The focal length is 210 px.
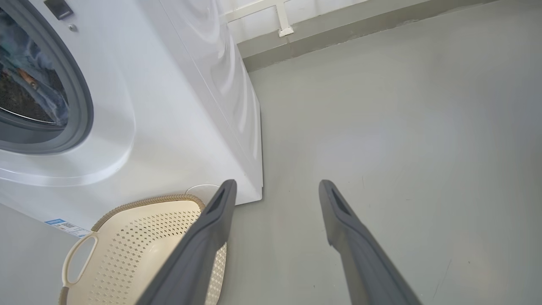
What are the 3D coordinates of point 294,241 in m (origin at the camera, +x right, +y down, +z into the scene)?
(0.044, 0.171, 0.394)

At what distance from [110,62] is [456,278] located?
0.546m

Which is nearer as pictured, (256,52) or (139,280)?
(139,280)

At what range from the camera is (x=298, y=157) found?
0.531 meters

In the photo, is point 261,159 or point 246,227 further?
point 261,159

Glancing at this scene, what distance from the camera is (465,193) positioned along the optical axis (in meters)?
0.353

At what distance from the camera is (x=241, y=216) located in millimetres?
468

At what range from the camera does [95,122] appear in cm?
31.6

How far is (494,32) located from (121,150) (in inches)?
42.91

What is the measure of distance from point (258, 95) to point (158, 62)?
56.0 cm

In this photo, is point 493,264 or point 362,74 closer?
point 493,264

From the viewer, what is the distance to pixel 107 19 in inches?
8.07

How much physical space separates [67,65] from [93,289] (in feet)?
1.337

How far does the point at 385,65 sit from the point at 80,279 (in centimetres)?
96.2

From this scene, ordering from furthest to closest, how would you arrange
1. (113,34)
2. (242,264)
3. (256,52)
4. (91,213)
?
(256,52)
(91,213)
(242,264)
(113,34)

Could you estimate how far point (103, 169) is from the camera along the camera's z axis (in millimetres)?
387

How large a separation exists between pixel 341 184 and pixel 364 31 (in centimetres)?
69.3

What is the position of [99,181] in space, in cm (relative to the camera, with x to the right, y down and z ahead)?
(-33.1, 5.8, 39.2)

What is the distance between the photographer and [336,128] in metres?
0.558

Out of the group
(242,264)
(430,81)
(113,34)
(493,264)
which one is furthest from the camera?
(430,81)

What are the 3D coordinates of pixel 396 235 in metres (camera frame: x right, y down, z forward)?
(0.212, 0.140, 0.345)

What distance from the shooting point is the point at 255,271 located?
381mm

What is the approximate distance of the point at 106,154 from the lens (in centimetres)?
36.3
